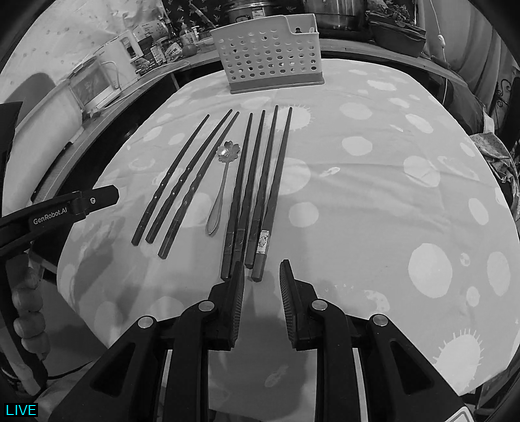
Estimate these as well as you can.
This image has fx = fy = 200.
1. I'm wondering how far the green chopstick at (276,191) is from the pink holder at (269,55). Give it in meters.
I'd say 0.270 m.
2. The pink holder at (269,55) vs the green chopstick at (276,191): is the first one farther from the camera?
Yes
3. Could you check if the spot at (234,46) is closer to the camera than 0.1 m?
No
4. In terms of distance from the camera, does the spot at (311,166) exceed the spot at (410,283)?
Yes
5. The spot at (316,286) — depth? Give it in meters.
The camera is 0.131 m from the spot at (316,286).
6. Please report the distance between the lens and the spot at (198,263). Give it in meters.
0.159 m or so.
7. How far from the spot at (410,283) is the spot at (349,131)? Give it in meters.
It comes to 0.180 m.
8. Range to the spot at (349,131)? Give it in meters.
Somewhere near 0.209 m.
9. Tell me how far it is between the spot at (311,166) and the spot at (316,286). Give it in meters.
0.118 m
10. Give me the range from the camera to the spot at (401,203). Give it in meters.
Approximately 0.147 m.
